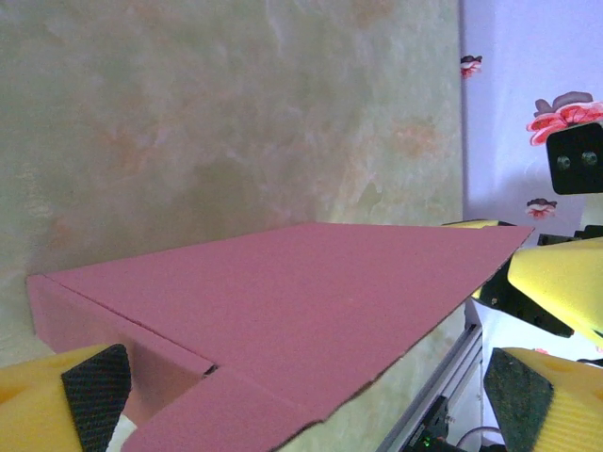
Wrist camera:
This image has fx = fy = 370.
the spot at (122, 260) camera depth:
18.3cm
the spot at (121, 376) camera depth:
9.0cm
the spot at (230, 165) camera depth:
23.6cm
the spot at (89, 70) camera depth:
17.1cm
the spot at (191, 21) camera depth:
21.0cm
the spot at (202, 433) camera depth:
6.1cm
